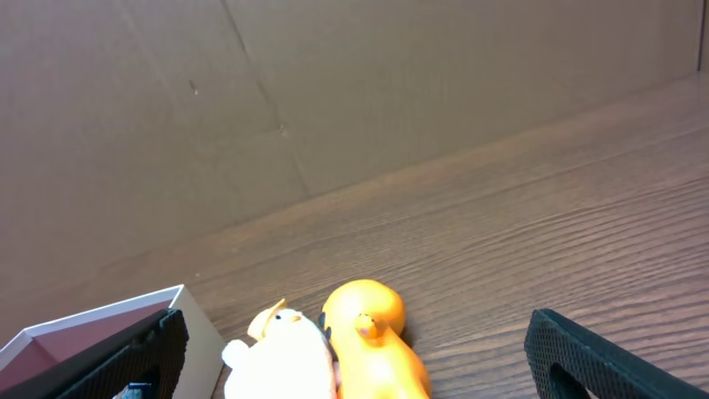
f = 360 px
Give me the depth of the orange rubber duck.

23.7 cm

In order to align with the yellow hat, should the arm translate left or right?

Left

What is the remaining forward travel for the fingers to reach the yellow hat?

17.2 cm

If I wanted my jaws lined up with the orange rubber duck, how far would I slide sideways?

Right by 0.7 cm

